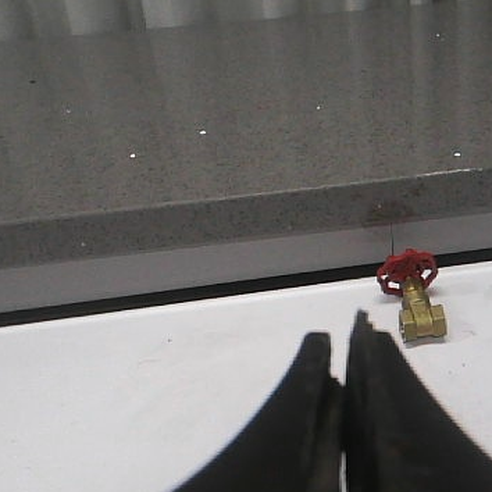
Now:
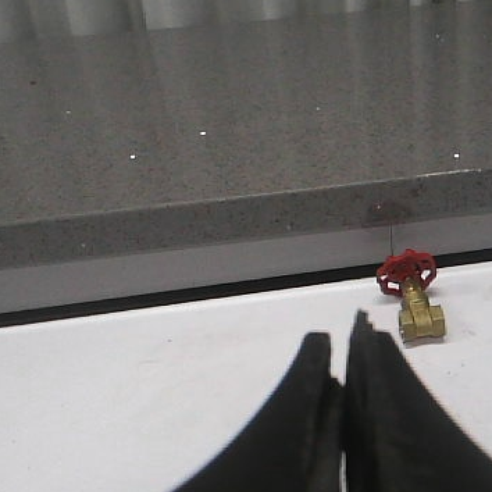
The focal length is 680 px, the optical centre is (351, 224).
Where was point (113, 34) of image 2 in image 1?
[113, 32]
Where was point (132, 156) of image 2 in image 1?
[132, 155]
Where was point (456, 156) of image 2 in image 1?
[457, 155]
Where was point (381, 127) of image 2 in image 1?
[381, 126]
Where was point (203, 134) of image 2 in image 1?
[203, 133]
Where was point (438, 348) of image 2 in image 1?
[439, 348]
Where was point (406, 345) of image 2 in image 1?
[406, 345]
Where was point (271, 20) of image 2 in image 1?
[271, 19]
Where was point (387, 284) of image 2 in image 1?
[387, 283]
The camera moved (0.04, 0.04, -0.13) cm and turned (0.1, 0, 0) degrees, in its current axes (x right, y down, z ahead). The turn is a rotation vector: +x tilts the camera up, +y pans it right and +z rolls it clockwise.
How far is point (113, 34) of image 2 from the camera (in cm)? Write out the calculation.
Same point in image 1: (113, 32)
Lens distortion: small
Without the rotation = (113, 32) rotated by (-0.1, 0, 0) degrees = (113, 33)
Disparity in y = 33 - 34 = -1 px, too small to triangulate
Estimated depth ≈ 110.7 cm
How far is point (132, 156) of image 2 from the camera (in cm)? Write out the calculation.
Same point in image 1: (132, 155)
Lens distortion: small
Without the rotation = (132, 155) rotated by (-0.1, 0, 0) degrees = (132, 156)
Disparity in x = 132 - 132 = 0 px, too small to triangulate
Estimated depth ≈ 65.2 cm
